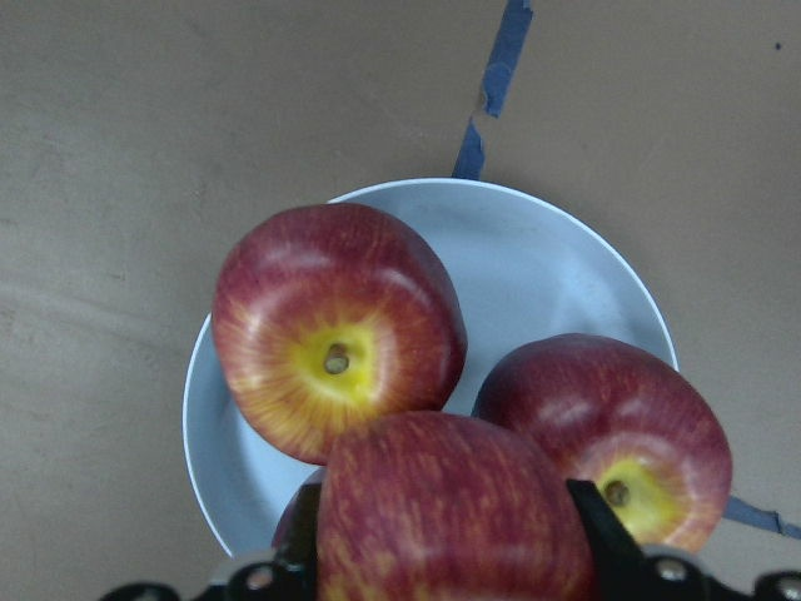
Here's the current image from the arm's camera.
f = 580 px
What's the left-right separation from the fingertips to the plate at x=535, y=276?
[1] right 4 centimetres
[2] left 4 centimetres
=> 1
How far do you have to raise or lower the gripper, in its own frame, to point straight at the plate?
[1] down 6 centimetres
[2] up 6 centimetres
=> 2
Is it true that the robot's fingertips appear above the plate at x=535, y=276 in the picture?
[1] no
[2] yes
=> 1
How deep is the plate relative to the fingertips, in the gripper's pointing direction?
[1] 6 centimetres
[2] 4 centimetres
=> 1
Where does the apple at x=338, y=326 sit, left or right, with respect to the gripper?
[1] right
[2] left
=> 2
